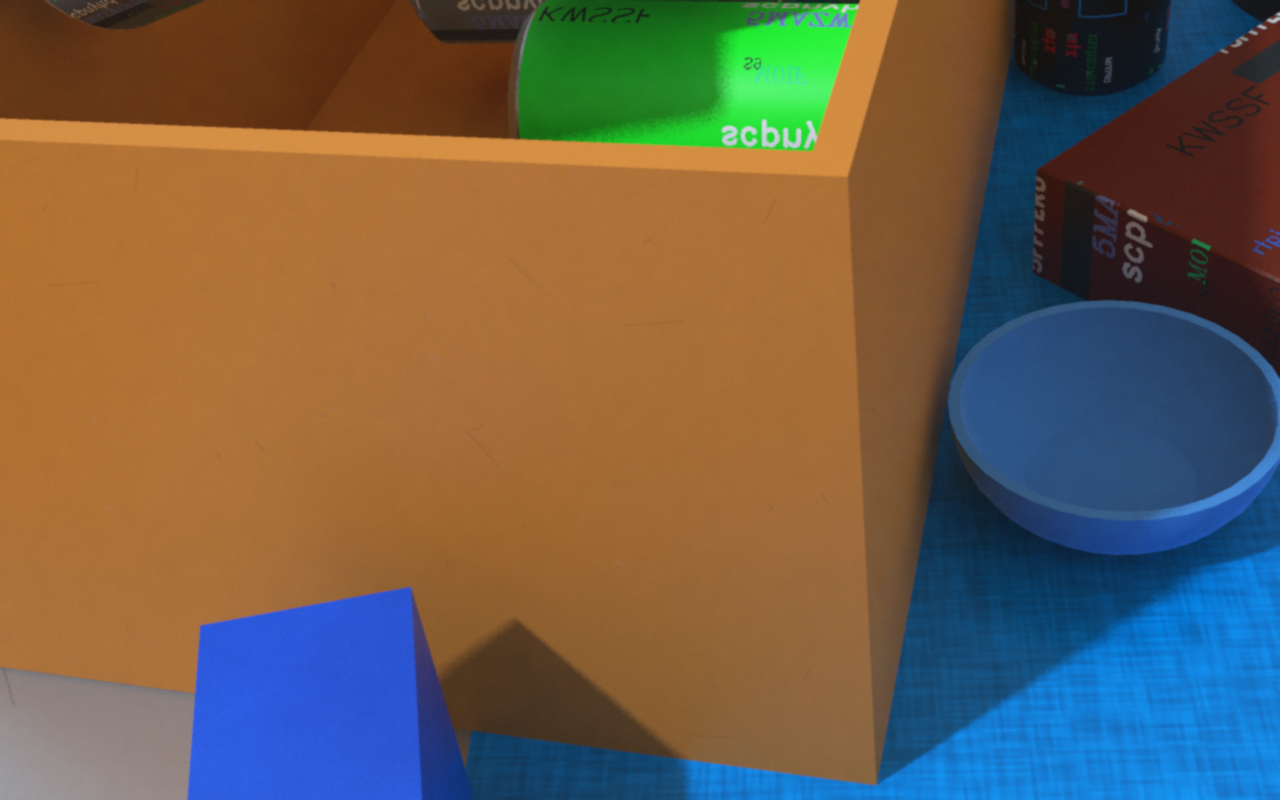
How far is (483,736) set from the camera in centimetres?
43.0

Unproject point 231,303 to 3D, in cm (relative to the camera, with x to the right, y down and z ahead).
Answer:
(-8.3, -2.0, 35.2)

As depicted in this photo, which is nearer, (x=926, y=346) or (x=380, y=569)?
(x=380, y=569)

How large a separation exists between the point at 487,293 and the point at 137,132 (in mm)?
74

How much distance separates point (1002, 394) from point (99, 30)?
0.935ft

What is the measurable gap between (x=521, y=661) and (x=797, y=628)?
0.232 feet

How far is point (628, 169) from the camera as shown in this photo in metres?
0.305

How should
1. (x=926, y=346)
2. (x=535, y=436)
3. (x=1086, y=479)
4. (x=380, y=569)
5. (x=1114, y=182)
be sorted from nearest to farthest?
(x=535, y=436) → (x=380, y=569) → (x=926, y=346) → (x=1086, y=479) → (x=1114, y=182)

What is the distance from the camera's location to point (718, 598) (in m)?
0.375

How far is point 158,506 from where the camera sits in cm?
40.3

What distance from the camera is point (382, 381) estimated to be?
356 mm

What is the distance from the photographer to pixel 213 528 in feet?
1.323

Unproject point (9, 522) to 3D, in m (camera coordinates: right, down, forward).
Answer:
(-0.153, 0.030, 0.422)

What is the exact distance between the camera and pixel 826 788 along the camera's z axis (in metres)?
0.406

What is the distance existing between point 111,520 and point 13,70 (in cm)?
14.6

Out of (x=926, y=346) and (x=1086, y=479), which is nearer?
(x=926, y=346)

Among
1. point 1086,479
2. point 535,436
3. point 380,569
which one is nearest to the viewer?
point 535,436

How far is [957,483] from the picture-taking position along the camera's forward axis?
0.477 meters

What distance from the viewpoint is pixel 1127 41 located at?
59.5 centimetres

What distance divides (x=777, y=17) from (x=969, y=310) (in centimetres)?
10.9

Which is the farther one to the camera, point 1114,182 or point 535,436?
point 1114,182

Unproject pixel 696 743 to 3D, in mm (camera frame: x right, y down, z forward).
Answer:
(13, 81, 412)

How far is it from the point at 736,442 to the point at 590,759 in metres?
0.115
